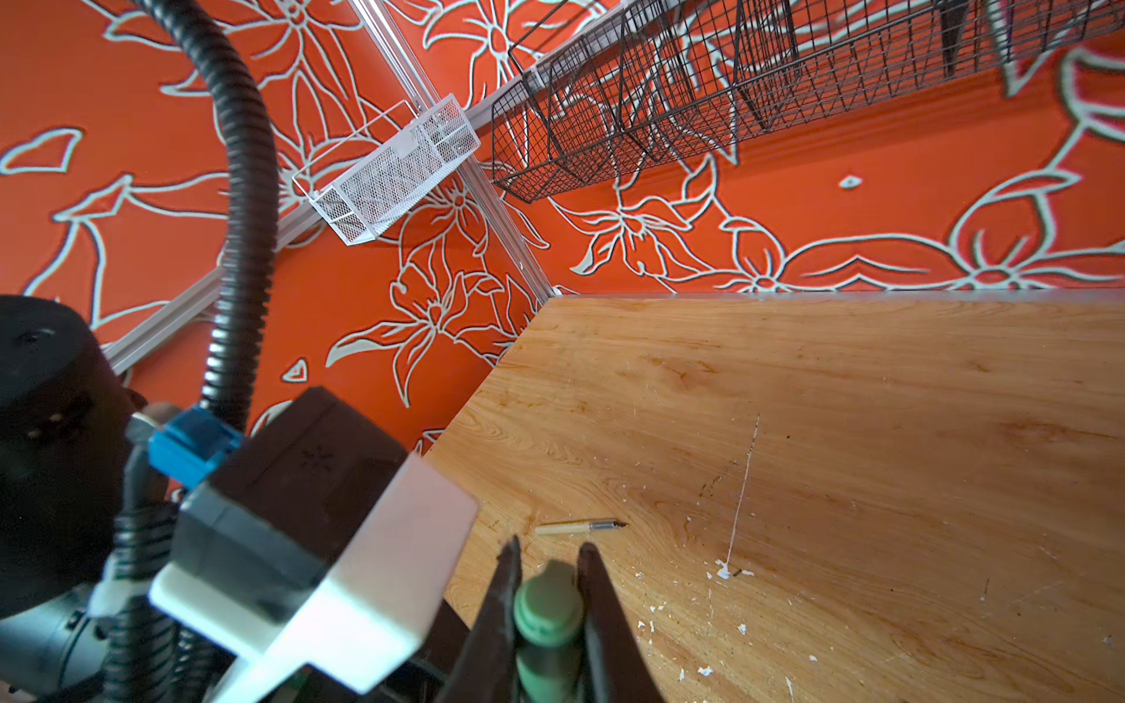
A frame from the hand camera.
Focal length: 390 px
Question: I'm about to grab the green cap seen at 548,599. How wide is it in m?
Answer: 0.012 meters.

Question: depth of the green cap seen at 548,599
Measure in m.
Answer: 0.074 meters.

